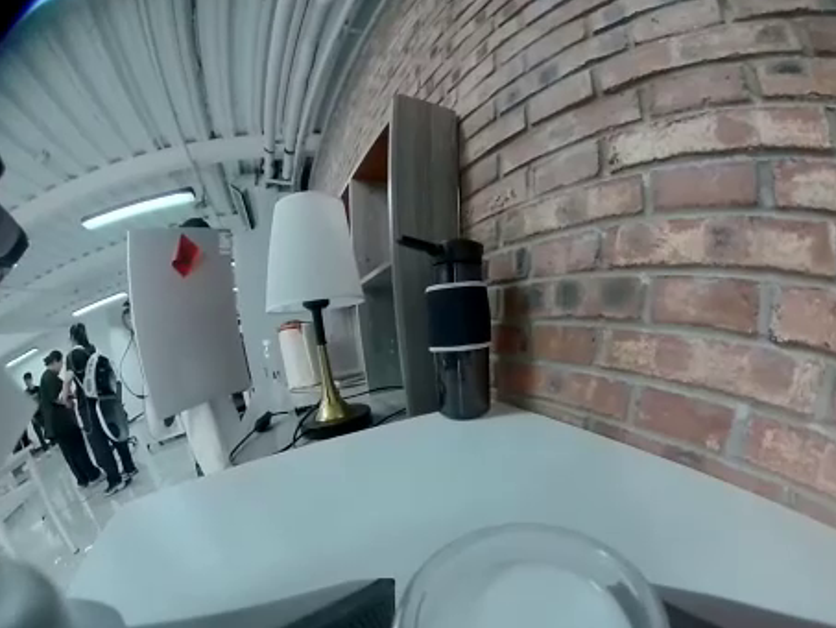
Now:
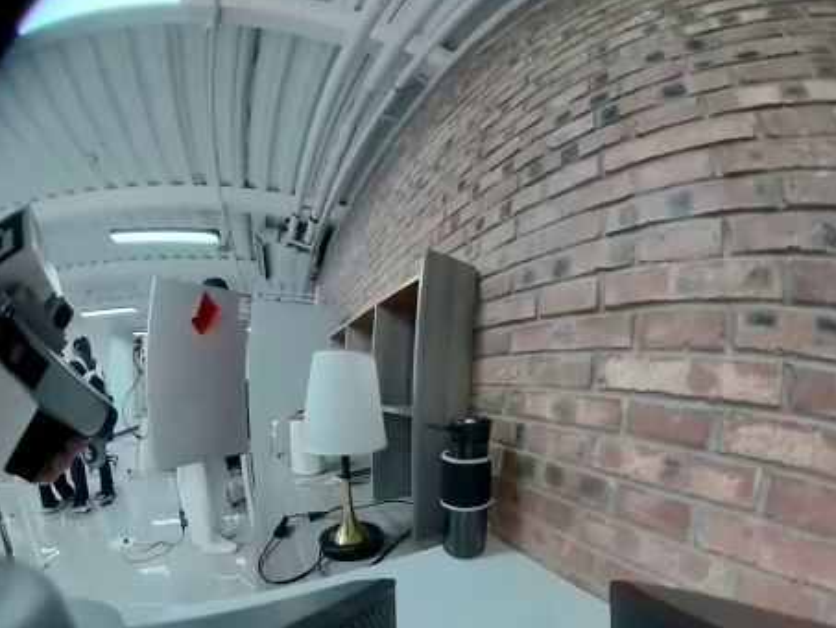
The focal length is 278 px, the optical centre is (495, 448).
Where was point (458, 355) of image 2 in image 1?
[442, 200]
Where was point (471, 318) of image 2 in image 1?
[454, 162]
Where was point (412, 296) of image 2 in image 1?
[384, 151]
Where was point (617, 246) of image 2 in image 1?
[607, 39]
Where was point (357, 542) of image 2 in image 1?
[339, 416]
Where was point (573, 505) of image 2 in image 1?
[595, 325]
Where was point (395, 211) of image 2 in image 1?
[369, 108]
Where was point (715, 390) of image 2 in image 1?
[753, 139]
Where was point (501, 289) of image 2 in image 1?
[484, 119]
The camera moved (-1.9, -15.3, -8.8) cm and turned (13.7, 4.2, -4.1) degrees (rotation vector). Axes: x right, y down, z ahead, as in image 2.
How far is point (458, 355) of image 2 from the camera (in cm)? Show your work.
Match in image 1: (442, 200)
Lens distortion: too large to triangulate
Estimated depth ~ 57.2 cm
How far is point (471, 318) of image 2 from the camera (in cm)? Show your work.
Match in image 1: (454, 162)
Lens distortion: too large to triangulate
Estimated depth ~ 57.6 cm
